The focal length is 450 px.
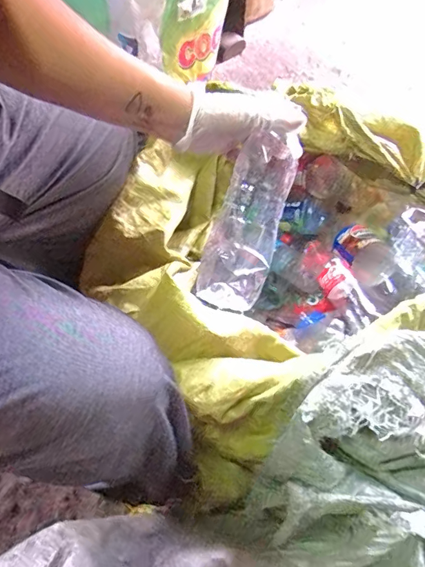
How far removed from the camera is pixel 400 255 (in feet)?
2.22

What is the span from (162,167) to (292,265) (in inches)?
11.43

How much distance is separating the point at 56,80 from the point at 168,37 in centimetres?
37.6

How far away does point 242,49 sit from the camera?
1.31 metres

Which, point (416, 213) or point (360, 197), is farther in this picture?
point (360, 197)

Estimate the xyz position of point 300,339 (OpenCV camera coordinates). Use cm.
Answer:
(13.6, 8.4, 69.3)

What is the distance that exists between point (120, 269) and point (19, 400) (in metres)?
0.40

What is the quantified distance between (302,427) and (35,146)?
0.45 metres

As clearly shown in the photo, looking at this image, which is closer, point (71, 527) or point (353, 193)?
point (71, 527)

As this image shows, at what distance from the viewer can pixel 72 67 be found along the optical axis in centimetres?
36.4

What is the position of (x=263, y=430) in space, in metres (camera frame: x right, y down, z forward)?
(0.071, 0.201, 0.634)

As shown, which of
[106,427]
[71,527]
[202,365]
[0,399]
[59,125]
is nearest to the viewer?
[0,399]

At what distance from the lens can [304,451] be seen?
53.7 cm

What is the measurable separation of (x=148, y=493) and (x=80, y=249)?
16.31 inches

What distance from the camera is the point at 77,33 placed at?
359mm

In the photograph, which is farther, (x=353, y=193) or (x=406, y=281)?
(x=353, y=193)

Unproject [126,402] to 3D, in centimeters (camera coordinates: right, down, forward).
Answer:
(-7.0, 9.7, 37.8)

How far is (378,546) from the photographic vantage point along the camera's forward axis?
551mm

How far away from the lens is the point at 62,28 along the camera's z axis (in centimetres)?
35.3

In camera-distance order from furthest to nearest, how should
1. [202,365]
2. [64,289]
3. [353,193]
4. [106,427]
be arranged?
[353,193] → [202,365] → [64,289] → [106,427]

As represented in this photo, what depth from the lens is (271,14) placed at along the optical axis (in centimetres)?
141.5

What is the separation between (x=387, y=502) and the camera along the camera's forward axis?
0.56 m
